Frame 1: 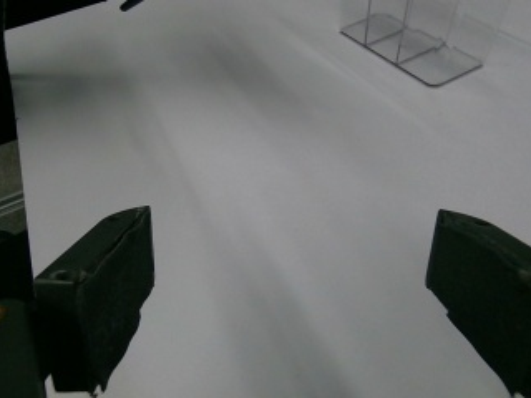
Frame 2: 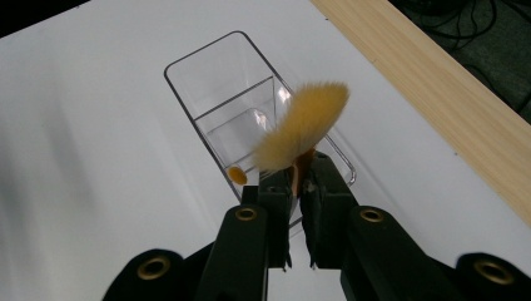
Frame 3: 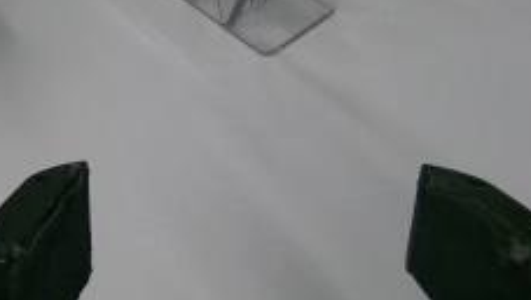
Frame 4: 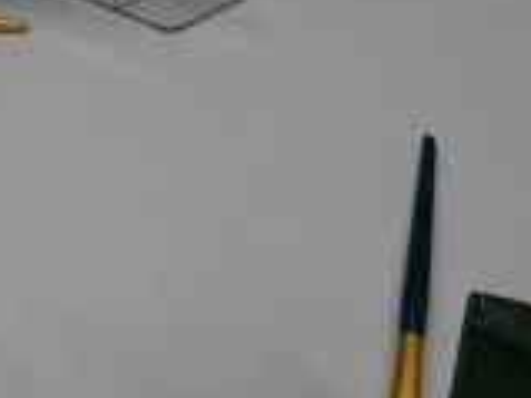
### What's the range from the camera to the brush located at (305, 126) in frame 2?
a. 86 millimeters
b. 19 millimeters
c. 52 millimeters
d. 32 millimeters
a. 86 millimeters

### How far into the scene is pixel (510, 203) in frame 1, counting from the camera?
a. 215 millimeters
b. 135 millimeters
a. 215 millimeters

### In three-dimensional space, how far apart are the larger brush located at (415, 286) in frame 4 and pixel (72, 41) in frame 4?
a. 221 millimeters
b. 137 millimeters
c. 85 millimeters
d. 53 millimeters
a. 221 millimeters

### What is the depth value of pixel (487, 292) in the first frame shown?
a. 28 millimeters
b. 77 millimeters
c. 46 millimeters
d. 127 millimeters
b. 77 millimeters

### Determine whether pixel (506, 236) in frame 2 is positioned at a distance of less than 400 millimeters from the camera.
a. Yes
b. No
a. Yes

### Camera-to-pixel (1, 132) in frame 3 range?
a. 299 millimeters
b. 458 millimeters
a. 299 millimeters

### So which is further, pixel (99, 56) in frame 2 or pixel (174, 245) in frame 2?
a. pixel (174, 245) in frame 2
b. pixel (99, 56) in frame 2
b. pixel (99, 56) in frame 2

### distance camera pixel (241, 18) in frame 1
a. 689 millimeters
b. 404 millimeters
b. 404 millimeters

